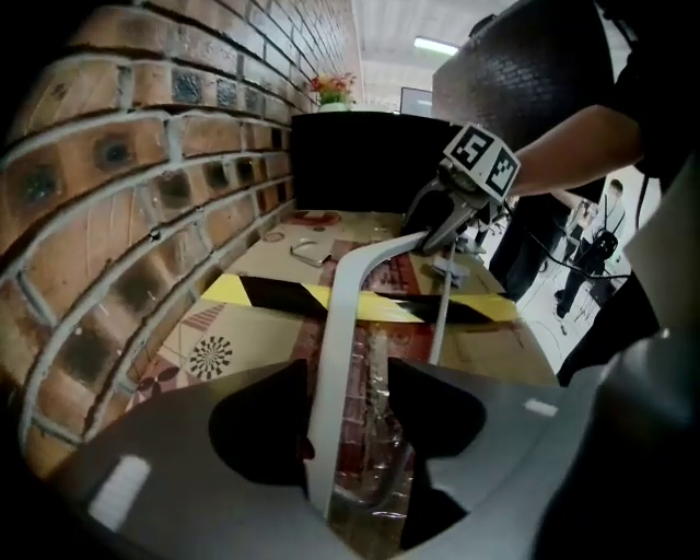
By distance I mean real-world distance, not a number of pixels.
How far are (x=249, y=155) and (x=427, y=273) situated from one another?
33.3 centimetres

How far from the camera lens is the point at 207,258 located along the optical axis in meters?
0.166

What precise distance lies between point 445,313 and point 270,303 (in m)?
0.173

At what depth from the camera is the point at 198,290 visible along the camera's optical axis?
153 millimetres

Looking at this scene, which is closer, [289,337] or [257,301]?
[289,337]

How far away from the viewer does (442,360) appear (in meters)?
0.119

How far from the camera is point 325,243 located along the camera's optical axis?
0.260 m

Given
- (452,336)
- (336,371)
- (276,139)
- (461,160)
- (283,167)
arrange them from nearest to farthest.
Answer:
(336,371), (452,336), (461,160), (276,139), (283,167)

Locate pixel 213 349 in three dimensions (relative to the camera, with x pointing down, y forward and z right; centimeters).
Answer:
(6.2, 11.5, -11.9)

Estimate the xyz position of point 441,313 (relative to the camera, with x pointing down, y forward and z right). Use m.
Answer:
(0.031, 0.139, 0.086)

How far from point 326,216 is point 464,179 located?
0.275 meters

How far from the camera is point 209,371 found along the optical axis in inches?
3.94

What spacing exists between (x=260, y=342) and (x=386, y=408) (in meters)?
0.112

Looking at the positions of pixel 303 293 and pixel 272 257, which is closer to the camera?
pixel 303 293

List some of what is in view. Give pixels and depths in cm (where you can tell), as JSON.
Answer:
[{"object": "cardboard box", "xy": [230, 339], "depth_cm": 12.5}, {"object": "brick wall", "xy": [131, 164]}, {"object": "white clothes hanger", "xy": [339, 327]}]

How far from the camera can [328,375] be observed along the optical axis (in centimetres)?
9.3

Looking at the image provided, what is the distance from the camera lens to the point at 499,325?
0.131 metres

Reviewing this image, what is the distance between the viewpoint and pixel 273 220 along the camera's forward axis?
31.7cm
